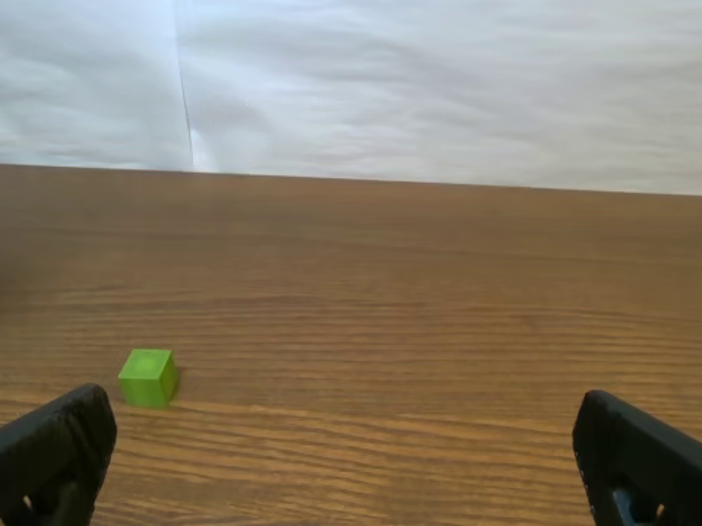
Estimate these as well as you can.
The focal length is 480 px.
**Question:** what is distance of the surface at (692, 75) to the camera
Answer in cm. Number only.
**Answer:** 55.8

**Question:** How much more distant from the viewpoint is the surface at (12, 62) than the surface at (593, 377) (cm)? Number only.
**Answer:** 23.7

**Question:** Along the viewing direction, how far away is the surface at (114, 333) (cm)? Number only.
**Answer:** 36.9

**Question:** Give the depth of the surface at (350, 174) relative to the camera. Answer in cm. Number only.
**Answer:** 64.5

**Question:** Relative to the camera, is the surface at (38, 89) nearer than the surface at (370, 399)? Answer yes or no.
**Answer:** no

